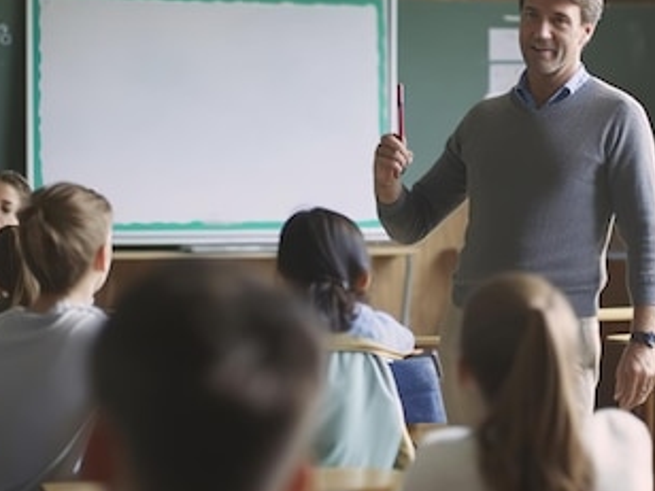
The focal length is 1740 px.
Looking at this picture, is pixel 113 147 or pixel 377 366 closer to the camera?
pixel 377 366

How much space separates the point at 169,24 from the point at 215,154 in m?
0.56

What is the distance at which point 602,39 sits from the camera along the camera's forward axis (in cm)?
772

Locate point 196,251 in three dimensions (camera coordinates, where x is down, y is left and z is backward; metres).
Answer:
(0.03, 0.53, -7.10)

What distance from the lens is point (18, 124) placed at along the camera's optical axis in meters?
7.00

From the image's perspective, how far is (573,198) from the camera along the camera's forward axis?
3898 millimetres

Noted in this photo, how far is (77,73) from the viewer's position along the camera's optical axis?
700 cm

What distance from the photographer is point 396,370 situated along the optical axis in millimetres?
3811

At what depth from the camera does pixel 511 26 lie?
298 inches

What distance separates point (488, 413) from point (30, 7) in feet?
16.0

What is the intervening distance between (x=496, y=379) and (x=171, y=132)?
4836 millimetres

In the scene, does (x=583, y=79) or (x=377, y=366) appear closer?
(x=377, y=366)

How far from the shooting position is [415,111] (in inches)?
296

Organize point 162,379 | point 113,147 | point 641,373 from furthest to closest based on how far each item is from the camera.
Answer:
point 113,147
point 641,373
point 162,379

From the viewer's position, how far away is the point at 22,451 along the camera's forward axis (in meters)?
3.19

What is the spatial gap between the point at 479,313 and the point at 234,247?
4755 millimetres

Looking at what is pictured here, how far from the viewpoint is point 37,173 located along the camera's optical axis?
698 cm

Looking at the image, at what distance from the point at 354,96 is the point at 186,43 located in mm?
747

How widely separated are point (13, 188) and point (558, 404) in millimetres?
3221

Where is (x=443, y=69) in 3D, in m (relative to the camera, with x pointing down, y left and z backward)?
(-0.76, -0.50, -7.52)

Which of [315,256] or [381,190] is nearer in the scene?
[315,256]

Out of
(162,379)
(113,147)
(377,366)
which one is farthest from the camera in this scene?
(113,147)

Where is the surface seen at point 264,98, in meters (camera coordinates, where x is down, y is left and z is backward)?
(-0.61, 0.26, -7.22)
